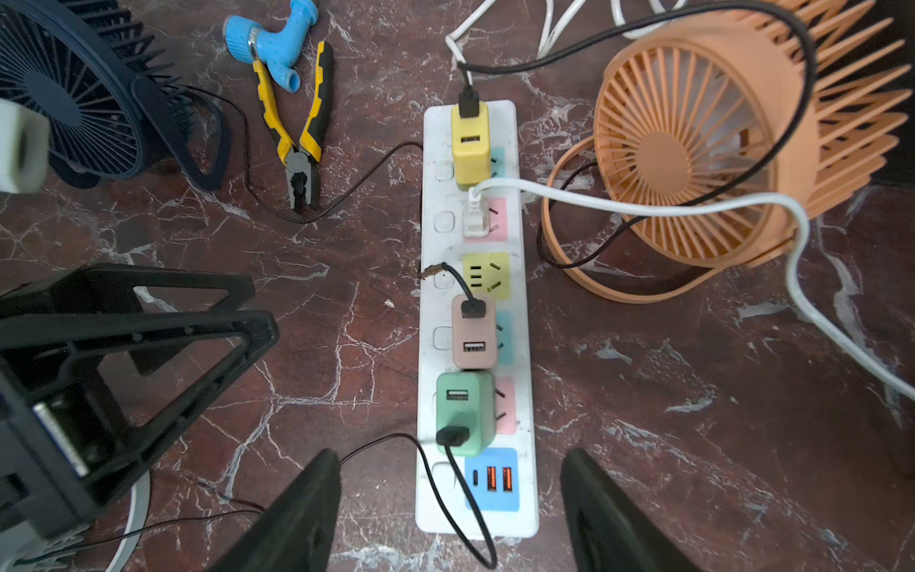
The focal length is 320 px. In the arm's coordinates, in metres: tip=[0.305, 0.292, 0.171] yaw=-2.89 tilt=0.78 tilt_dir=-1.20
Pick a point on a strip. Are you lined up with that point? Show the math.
Strip: pixel (525, 357)
Where the gripper would land, going straight down: (467, 435)
Offset right in the image ≈ 0.036 m
Offset up in the image ≈ 0.041 m
Image right, in the arm's axes = (cos(yaw), sin(yaw)) = (cos(-2.89), sin(-2.89)) = (-0.969, -0.249)
Image up, in the arm's axes = (-sin(yaw), cos(yaw)) = (0.249, -0.969)
Move = offset right · image right + offset up · image up = 0.036 · (-0.969, -0.249) + 0.041 · (0.249, -0.969) = (-0.025, -0.049) m
New position = tip + move = (0.305, 0.292) + (-0.025, -0.049) = (0.280, 0.243) m
Length of the move = √((-0.025)² + (-0.049)²) = 0.055 m
Lined up (within 0.02 m)? 0.055 ≥ 0.02, so no
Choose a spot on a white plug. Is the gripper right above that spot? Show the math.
White plug: pixel (474, 218)
Where the gripper would land, going straight down: (467, 435)
Offset right in the image ≈ 0.004 m
Offset up in the image ≈ 0.130 m
Image right, in the arm's axes = (cos(yaw), sin(yaw)) = (cos(-2.89), sin(-2.89)) = (-0.969, -0.249)
Image up, in the arm's axes = (-sin(yaw), cos(yaw)) = (0.249, -0.969)
Move = offset right · image right + offset up · image up = 0.004 · (-0.969, -0.249) + 0.130 · (0.249, -0.969) = (0.028, -0.127) m
New position = tip + move = (0.305, 0.292) + (0.028, -0.127) = (0.333, 0.165) m
Length of the move = √(0.028² + (-0.127)²) = 0.130 m
Lined up (within 0.02 m)? 0.130 ≥ 0.02, so no
